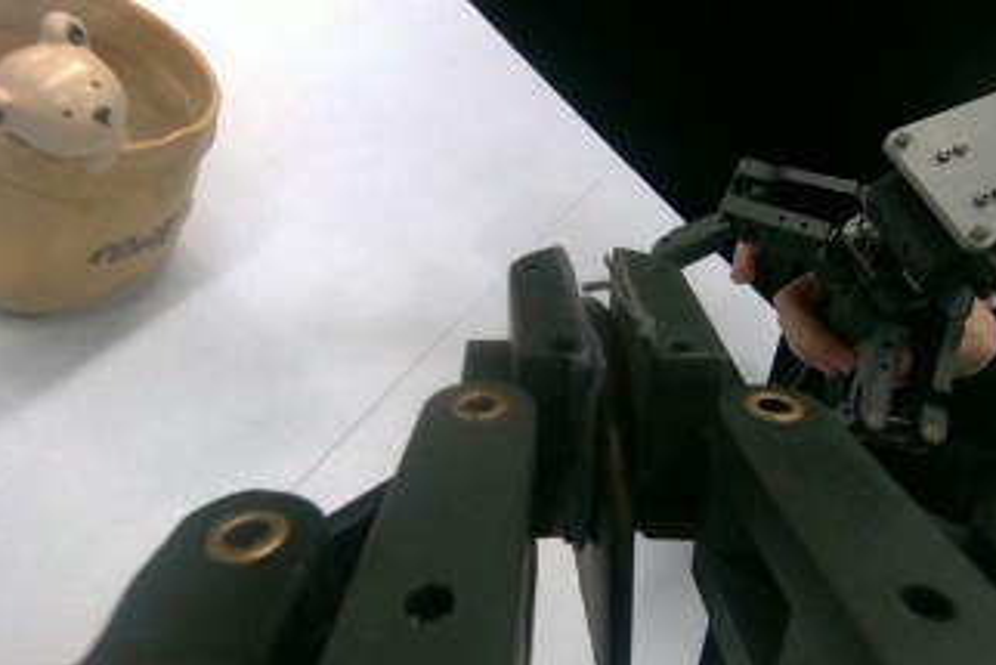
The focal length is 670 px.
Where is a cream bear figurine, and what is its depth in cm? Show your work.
Pixel: (51, 103)
Edges: (20, 146), (103, 63)
Apparent size = √((103 - 20)² + (146 - 63)²) = 117 px
Real size ≈ 2.9 cm
Distance from the camera = focal length × real size / apparent size = 670 × 2.9 / 117 = 16.6 cm
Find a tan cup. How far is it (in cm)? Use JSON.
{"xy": [35, 230], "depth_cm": 19.6}
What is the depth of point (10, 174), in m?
0.182
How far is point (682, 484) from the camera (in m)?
0.090
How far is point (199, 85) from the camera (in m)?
0.226
